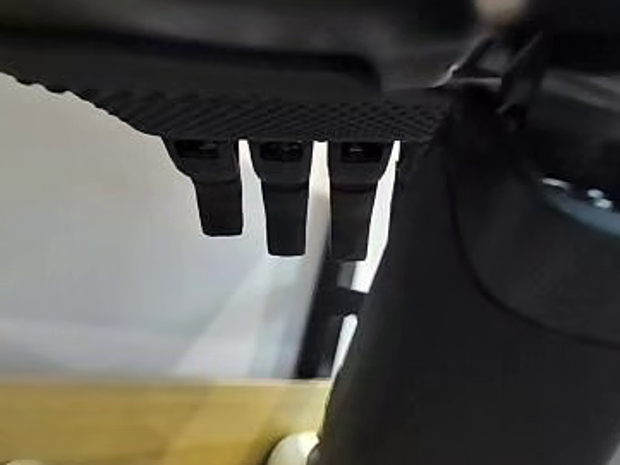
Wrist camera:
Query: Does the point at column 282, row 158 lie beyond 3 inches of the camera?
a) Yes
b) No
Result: a) Yes
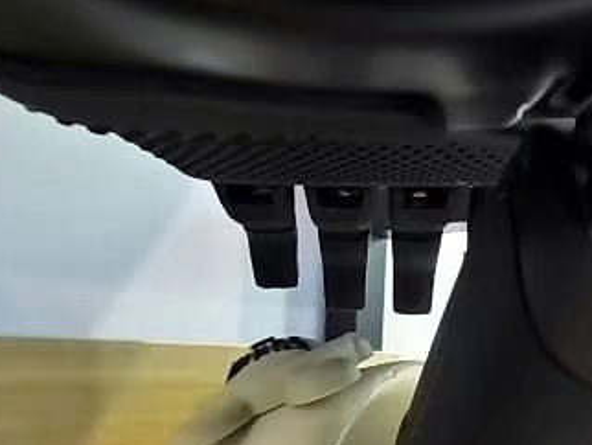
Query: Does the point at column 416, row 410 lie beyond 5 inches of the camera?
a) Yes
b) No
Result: b) No
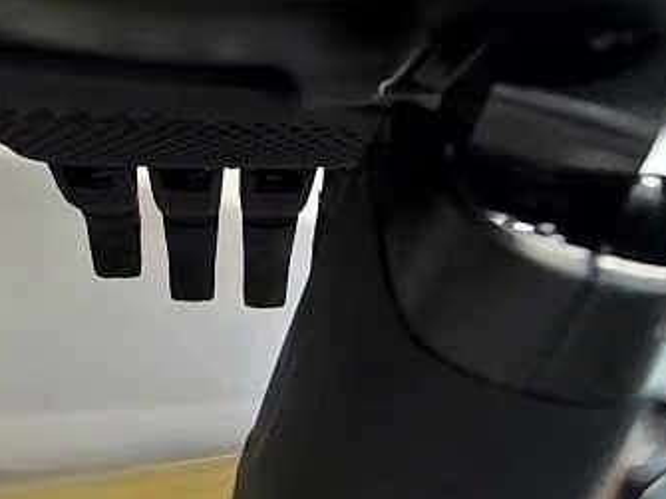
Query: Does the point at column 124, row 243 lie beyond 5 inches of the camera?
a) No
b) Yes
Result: b) Yes
